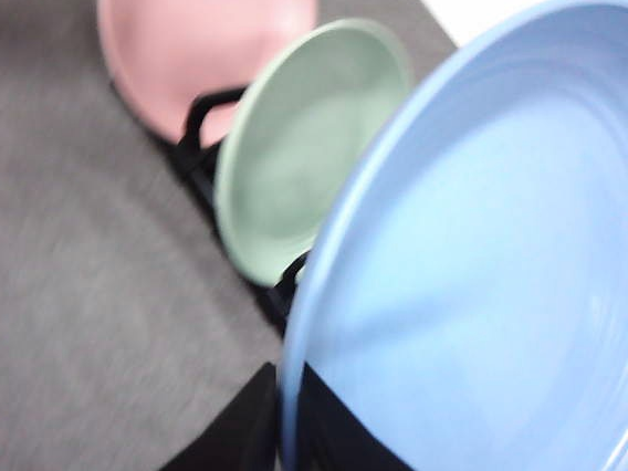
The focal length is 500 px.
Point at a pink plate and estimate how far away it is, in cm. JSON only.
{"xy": [171, 50], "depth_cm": 40.2}
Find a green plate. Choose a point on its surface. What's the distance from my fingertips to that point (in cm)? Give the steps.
Where the fingertips would meet: at (287, 378), depth ≈ 12.3 cm
Green plate: at (316, 105), depth ≈ 36.5 cm
Ahead = object depth − fingertip depth = 36.5 − 12.3 = 24.2 cm
Right of the fingertips ≈ 2.4 cm
Down from the fingertips ≈ -14.2 cm
Total distance = √(ahead² + right² + down²) = √(24.2² + 2.4² + (-14.2)²) = 28.2 cm
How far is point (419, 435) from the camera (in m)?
0.15
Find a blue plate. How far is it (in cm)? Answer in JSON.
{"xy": [459, 311], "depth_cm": 14.9}
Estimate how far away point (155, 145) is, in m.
0.42
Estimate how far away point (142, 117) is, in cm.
39.0
